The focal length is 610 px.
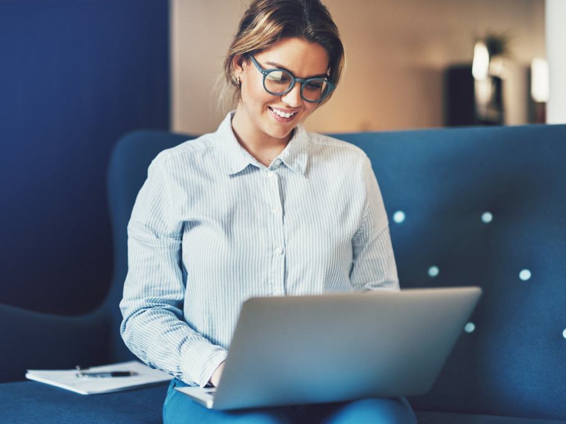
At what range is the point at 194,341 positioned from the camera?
3.28ft

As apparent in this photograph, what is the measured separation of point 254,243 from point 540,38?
4.72 feet

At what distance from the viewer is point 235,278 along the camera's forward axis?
107cm

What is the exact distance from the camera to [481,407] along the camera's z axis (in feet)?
4.43

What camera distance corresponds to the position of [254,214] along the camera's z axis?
1108 millimetres

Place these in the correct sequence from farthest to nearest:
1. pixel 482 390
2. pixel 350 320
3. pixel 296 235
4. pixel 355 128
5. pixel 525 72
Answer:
pixel 525 72, pixel 355 128, pixel 482 390, pixel 296 235, pixel 350 320

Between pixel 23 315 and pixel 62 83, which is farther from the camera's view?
pixel 62 83

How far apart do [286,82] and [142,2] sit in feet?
4.00

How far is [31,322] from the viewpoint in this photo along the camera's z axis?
138 cm

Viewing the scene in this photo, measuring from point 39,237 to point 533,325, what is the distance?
1329 mm

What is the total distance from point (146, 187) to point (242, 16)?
37 centimetres

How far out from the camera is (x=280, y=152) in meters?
1.20

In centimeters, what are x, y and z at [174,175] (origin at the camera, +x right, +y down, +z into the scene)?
(-20, -7, 112)

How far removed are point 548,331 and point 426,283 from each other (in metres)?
0.28

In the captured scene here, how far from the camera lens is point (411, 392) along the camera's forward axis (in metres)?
0.91

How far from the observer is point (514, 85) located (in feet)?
9.77

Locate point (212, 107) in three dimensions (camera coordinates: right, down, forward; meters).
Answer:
(-0.17, -0.25, 1.46)

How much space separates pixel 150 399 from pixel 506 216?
877 mm

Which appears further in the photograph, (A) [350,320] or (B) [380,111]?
(B) [380,111]

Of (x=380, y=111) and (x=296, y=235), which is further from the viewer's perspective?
(x=380, y=111)

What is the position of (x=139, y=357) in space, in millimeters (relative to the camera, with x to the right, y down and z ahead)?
(-254, 258, 1083)

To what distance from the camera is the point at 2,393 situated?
118 centimetres

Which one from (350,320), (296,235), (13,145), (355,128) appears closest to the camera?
(350,320)
